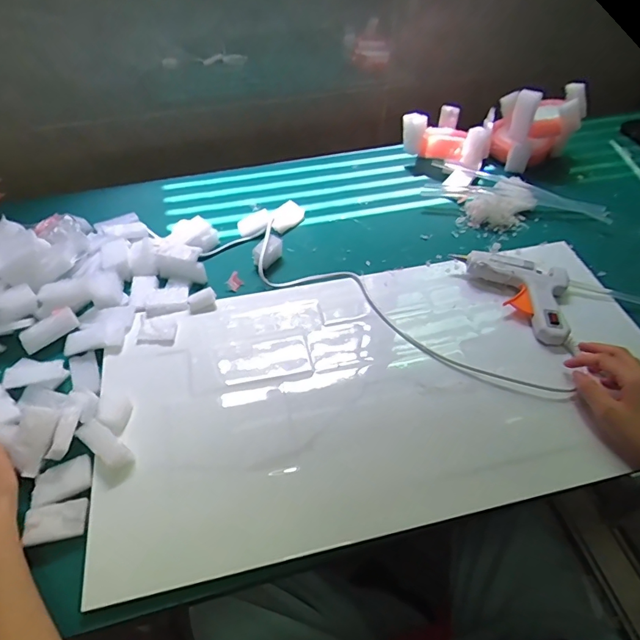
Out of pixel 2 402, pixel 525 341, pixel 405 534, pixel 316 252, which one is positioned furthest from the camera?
pixel 316 252

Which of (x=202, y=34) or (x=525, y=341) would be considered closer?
(x=525, y=341)

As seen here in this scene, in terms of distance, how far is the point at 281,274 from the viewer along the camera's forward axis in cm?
59.3

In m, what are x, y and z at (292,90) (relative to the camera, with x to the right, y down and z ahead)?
(-0.050, -0.412, 0.808)

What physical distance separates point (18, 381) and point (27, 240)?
15.7 cm

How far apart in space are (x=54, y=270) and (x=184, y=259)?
5.74 inches

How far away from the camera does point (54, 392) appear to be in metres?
0.463

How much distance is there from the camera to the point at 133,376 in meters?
0.474

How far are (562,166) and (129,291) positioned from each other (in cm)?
72.8

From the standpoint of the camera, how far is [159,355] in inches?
19.35

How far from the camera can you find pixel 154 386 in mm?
469

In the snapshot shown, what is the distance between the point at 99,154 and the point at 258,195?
336mm

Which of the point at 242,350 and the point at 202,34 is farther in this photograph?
the point at 202,34

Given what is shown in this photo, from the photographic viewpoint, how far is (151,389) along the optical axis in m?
0.466

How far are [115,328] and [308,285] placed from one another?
231 millimetres

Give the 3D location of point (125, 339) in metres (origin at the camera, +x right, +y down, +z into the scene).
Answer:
(-0.219, 0.022, 0.506)

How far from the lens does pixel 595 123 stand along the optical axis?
2.750 feet

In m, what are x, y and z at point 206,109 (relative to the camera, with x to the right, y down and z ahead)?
(-0.205, -0.381, 0.814)

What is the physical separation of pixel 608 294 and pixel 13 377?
0.682 meters

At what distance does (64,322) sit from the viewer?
0.500 metres

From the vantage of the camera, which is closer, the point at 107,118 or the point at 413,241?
the point at 413,241

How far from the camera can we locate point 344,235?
63.4 cm

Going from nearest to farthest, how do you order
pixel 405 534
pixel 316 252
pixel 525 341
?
pixel 405 534 < pixel 525 341 < pixel 316 252
